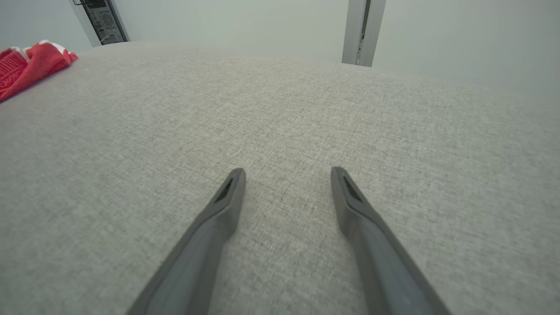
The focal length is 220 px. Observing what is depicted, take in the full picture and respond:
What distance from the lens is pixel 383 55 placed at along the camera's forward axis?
1.652 ft

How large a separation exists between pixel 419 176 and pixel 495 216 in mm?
33

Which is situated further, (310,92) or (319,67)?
(319,67)

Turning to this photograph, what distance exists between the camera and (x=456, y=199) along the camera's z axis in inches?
3.82

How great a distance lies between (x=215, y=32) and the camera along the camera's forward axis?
703 millimetres

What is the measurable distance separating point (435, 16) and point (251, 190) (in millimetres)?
535

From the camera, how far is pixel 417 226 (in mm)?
88

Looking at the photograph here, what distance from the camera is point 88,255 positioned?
0.286 ft

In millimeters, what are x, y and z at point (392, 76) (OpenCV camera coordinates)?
(111, -78, 210)

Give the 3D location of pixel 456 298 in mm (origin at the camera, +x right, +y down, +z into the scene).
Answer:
(60, 48, 69)

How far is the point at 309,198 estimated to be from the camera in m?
0.101

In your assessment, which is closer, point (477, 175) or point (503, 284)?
point (503, 284)

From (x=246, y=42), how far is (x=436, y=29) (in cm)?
49.3

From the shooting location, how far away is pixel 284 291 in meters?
0.074

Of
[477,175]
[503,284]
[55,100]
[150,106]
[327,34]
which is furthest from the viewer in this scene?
[327,34]

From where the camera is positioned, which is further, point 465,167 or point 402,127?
point 402,127

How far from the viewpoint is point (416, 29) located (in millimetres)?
442

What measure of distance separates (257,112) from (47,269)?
13.7 cm

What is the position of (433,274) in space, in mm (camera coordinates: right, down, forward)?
(55, 42, 75)

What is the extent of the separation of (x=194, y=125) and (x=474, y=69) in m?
0.564

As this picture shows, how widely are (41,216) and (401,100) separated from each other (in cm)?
23.8

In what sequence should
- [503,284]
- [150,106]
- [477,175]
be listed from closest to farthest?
[503,284] < [477,175] < [150,106]

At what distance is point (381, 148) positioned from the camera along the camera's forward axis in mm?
125
